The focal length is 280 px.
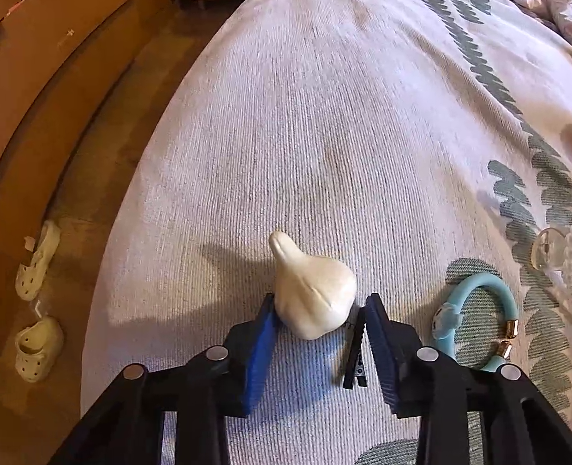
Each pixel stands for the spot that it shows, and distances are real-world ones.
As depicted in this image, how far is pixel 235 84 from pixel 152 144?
8.0 cm

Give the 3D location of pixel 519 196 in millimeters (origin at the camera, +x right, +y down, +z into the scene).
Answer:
(176, -27, 162)

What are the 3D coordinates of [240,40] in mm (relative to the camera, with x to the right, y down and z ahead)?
(-49, -183, 229)

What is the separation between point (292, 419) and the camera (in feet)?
0.358

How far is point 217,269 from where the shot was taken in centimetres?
14.1

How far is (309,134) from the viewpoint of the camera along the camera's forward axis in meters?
0.168

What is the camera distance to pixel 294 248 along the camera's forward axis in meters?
0.107

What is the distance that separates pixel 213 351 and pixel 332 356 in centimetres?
6.0

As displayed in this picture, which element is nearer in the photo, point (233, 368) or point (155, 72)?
point (233, 368)

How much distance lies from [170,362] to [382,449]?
113 mm

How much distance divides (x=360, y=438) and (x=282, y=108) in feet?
0.654

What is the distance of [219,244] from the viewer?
14.6 cm

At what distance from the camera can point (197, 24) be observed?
0.965 meters

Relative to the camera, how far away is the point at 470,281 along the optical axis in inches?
5.04

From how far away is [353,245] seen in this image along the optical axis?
0.140 metres

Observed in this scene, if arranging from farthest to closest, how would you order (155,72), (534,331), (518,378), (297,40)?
(155,72) → (297,40) → (534,331) → (518,378)

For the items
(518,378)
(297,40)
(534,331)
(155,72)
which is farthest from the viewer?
(155,72)

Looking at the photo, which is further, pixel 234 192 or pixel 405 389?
pixel 234 192

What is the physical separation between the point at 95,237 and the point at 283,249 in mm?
726

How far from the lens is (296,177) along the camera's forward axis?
0.157m

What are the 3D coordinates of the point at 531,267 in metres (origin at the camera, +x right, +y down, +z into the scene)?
(0.166, 0.025, 0.140)

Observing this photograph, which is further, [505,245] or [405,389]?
[505,245]

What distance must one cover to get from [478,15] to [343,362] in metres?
0.536
